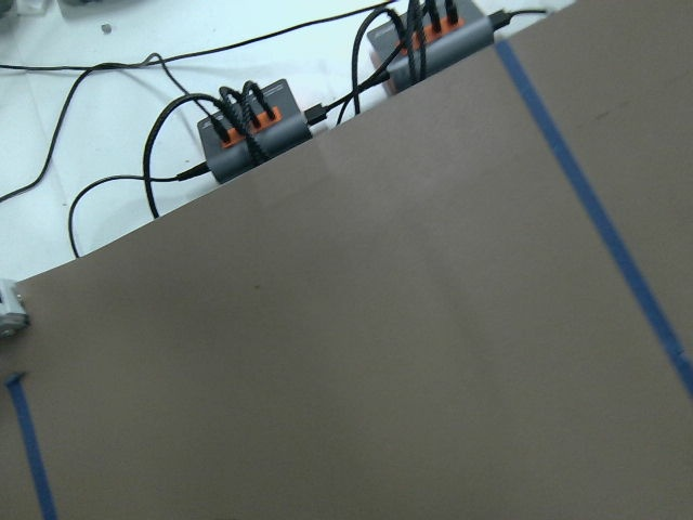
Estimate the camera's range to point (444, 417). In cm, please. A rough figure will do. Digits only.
30
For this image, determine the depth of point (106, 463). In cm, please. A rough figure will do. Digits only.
33
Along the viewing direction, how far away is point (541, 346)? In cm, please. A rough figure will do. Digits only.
30
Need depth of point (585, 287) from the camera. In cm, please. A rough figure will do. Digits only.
30
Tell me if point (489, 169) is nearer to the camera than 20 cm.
nope
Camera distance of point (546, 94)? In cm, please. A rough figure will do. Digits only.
33
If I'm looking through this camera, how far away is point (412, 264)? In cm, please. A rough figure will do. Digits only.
32
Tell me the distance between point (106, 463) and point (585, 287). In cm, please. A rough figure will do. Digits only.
33
